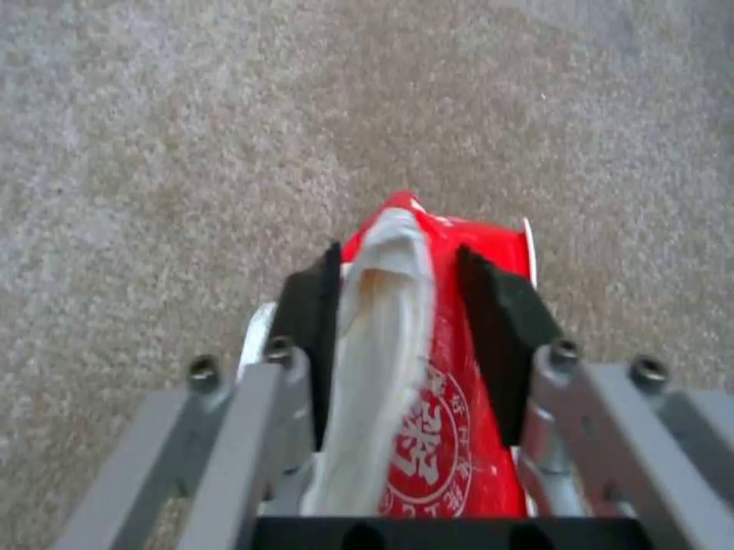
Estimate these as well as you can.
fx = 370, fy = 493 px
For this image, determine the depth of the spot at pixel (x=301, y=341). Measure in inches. About 3.3 inches.
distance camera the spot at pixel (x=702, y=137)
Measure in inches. I'd estimate 9.9 inches.
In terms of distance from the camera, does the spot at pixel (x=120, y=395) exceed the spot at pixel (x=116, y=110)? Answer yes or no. No.
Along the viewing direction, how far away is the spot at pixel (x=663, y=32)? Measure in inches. Close to 11.6 inches.
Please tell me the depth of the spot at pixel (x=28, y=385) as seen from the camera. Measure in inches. 4.7 inches.
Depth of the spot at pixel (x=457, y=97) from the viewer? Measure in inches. Depth: 8.4 inches.
